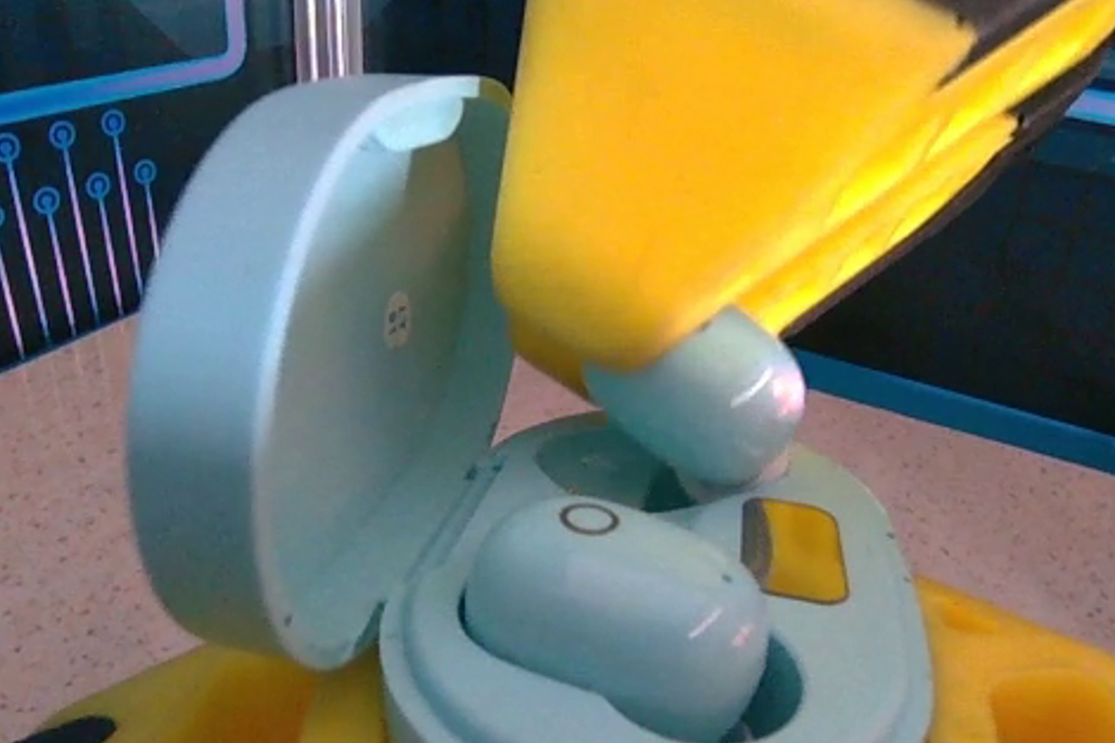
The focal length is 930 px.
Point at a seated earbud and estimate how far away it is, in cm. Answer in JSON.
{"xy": [601, 597], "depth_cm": 5.5}
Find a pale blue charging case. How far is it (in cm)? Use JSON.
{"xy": [321, 483], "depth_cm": 6.6}
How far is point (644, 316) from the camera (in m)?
0.07
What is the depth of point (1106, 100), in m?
0.56
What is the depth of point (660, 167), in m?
0.07
